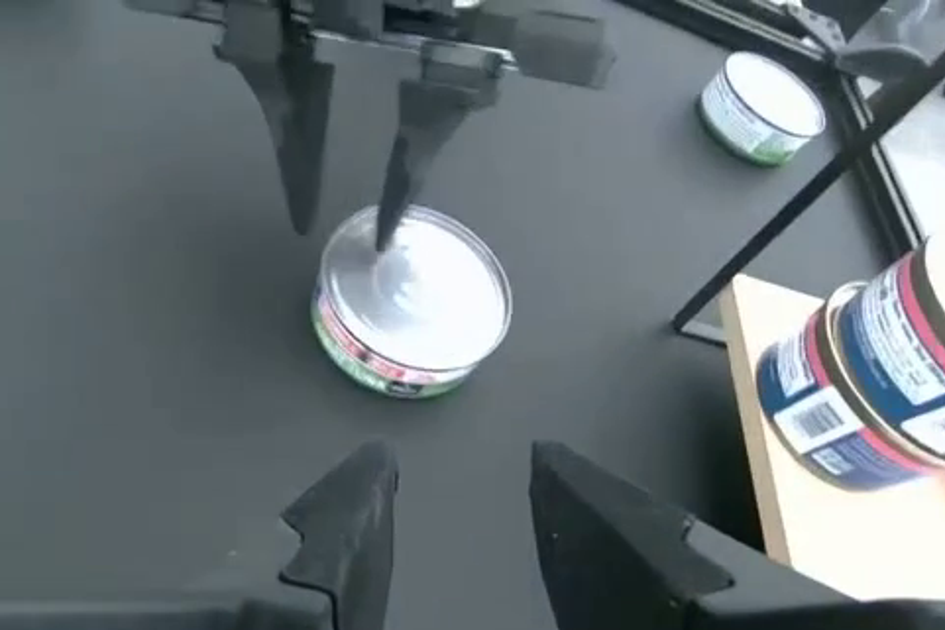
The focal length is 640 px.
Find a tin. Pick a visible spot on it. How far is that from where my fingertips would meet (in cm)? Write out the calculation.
Where the fingertips would meet: pixel (468, 465), depth ≈ 10.9 cm
Tin: pixel (411, 301), depth ≈ 26.7 cm
Forward = object depth − fingertip depth = 26.7 − 10.9 = 15.8 cm
Right of the fingertips ≈ -0.9 cm
Down from the fingertips ≈ -4.2 cm
Distance = √(forward² + right² + down²) = √(15.8² + (-0.9)² + (-4.2)²) = 16.4 cm
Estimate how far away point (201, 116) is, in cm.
32.5
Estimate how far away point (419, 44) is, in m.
0.231
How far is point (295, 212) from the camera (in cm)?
26.9
